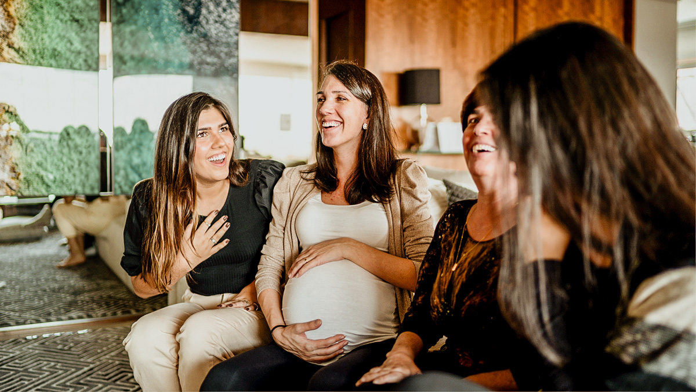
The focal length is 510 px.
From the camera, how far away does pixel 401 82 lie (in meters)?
4.21

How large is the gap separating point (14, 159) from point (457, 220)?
267 centimetres

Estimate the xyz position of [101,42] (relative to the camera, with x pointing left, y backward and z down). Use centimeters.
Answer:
(145, -300, -90)

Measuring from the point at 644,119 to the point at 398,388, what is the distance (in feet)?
1.99

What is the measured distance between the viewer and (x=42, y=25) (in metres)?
2.84

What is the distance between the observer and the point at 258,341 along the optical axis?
1619mm

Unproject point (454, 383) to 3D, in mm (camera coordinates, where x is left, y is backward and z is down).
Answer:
(-182, -870, 320)

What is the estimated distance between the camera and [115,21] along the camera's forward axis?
9.91 ft

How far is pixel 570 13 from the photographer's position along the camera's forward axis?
4.82m

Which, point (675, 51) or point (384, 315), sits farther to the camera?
point (675, 51)

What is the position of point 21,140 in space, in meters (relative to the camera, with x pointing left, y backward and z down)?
(1.82, -2.84, -0.31)

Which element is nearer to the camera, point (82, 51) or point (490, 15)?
point (82, 51)

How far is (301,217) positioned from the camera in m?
1.64

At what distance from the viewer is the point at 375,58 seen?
4102mm

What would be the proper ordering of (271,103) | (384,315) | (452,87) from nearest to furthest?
(384,315)
(271,103)
(452,87)

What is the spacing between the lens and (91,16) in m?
2.97

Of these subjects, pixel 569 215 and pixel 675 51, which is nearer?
pixel 569 215

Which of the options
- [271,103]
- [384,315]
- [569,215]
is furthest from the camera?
[271,103]

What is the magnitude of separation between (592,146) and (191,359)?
1216 mm

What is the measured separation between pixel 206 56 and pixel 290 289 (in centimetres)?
228

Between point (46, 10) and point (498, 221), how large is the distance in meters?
2.88

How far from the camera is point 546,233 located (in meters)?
0.82

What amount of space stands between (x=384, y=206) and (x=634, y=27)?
15.3ft
